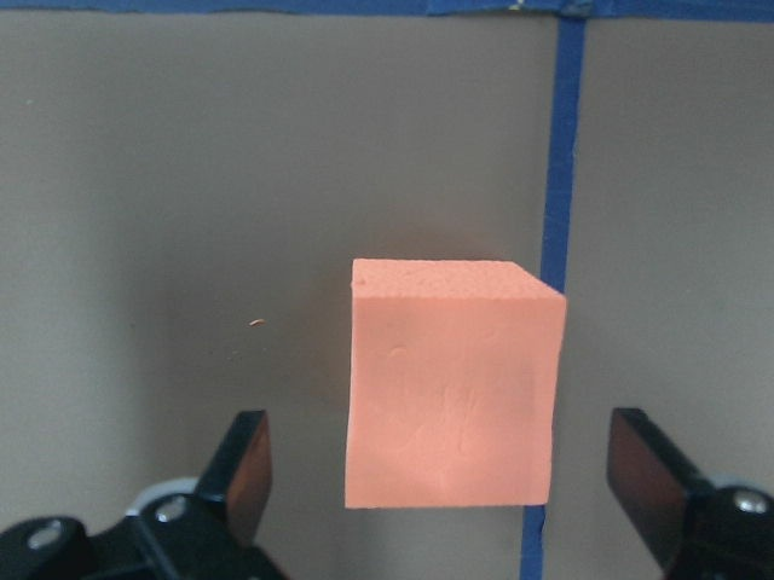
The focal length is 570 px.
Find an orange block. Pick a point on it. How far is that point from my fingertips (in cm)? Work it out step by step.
Where the fingertips would meet: at (437, 425), depth ≈ 15.9 cm
Orange block: at (457, 338), depth ≈ 15.4 cm
Forward = object depth - fingertip depth = 15.4 - 15.9 = -0.5 cm
Right of the fingertips ≈ 0.5 cm
Down from the fingertips ≈ -2.5 cm
Total distance = √(forward² + right² + down²) = √((-0.5)² + 0.5² + (-2.5)²) = 2.6 cm
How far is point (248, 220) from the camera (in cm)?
20.4
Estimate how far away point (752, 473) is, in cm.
24.1
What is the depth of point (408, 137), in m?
0.201
